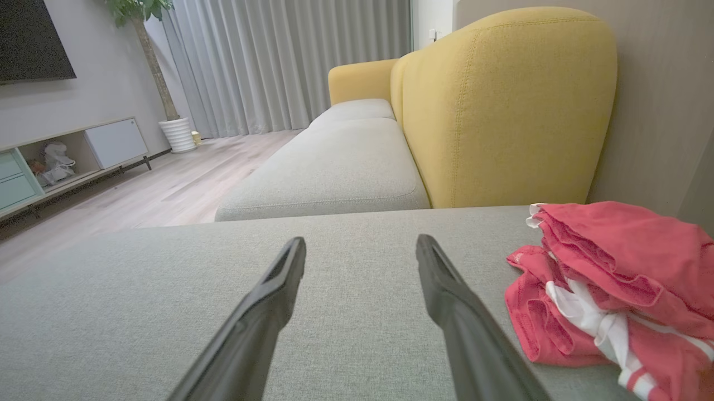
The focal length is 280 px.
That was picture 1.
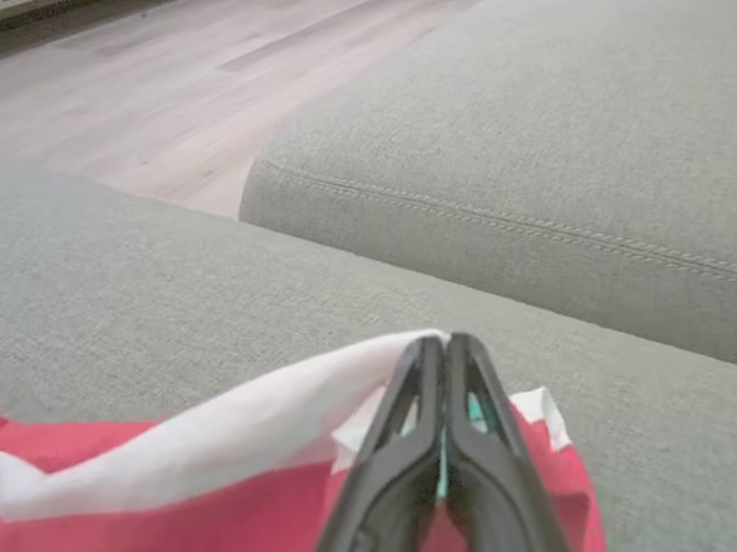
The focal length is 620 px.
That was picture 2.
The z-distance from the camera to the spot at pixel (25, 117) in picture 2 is 1.673 m.
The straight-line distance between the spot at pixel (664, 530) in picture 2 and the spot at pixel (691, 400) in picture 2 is 0.068 m.
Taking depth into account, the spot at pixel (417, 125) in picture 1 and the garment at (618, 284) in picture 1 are 0.817 m apart.
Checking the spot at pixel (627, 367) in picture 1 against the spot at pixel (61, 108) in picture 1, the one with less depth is the spot at pixel (627, 367) in picture 1.
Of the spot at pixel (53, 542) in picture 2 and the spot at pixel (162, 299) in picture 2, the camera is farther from the spot at pixel (162, 299) in picture 2.
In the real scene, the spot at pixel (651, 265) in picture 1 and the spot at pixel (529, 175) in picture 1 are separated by 0.400 m, point to point.
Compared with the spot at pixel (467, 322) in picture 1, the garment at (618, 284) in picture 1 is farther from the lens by 0.113 m.
